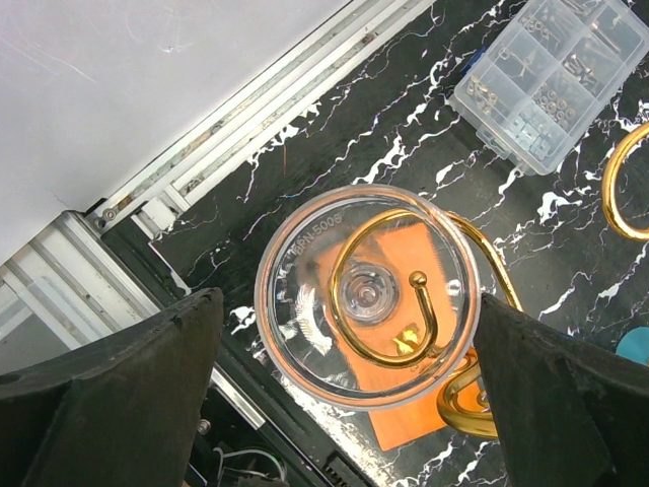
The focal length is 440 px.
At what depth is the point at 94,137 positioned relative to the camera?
0.370 meters

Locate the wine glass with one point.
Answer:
(310, 304)

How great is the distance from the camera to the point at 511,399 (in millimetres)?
108

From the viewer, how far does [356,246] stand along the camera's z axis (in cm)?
14.1

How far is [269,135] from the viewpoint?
0.465m

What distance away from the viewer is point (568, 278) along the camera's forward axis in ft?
1.581

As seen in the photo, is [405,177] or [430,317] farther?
[405,177]

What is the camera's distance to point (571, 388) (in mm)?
79

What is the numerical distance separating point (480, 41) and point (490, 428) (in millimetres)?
426

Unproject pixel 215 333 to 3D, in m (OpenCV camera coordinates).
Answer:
(-0.035, 0.029, 0.146)

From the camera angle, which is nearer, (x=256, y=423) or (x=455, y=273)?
(x=455, y=273)

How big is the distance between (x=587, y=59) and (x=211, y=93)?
39.6 cm

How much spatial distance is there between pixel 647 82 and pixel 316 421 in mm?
545

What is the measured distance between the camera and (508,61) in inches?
17.36

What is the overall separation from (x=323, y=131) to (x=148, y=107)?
17.0 cm

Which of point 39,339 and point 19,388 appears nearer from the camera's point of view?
point 19,388

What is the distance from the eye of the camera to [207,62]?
39.6 centimetres

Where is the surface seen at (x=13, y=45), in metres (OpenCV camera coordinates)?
(-0.161, -0.103, 0.237)
